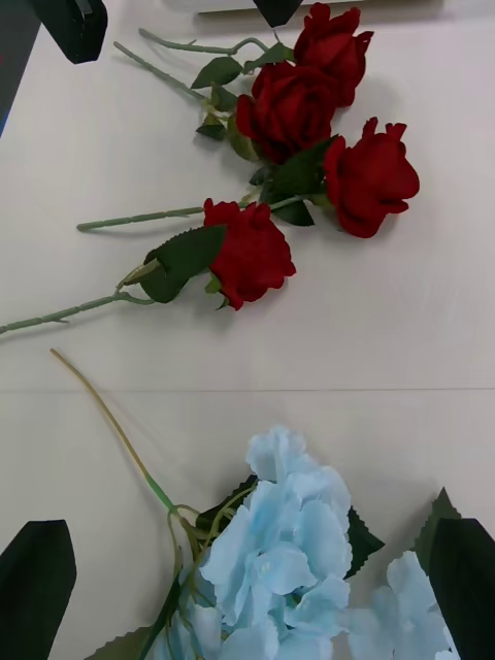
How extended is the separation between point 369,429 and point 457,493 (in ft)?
0.224

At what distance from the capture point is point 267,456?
0.794ft

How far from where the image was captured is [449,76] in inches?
16.67

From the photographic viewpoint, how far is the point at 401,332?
0.318m

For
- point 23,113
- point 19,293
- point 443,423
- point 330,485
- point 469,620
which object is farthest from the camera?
point 23,113

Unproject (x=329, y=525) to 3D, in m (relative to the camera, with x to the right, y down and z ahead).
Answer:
(0.045, 0.101, 0.209)

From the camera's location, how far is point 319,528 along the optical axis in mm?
209

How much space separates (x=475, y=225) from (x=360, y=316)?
0.445ft

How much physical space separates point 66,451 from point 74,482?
0.081ft

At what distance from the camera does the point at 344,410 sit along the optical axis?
0.298 metres

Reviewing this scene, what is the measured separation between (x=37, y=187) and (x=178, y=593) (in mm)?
403

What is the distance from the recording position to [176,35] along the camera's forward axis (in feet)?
1.652

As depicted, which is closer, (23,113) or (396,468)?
(396,468)

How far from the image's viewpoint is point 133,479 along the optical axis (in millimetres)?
295

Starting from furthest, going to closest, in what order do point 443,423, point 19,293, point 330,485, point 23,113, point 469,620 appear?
point 23,113 → point 19,293 → point 443,423 → point 330,485 → point 469,620

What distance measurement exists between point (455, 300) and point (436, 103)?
0.746 feet

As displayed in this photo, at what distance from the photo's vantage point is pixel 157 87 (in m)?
0.468

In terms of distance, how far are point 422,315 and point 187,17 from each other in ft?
1.599

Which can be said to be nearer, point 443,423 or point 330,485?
point 330,485

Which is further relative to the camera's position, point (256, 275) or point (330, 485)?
point (256, 275)

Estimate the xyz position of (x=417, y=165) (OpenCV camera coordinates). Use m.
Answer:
(0.166, -0.157, 0.381)

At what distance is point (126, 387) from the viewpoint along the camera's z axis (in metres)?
0.324

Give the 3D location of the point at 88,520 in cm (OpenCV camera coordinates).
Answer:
(-11.0, 13.5, 28.7)
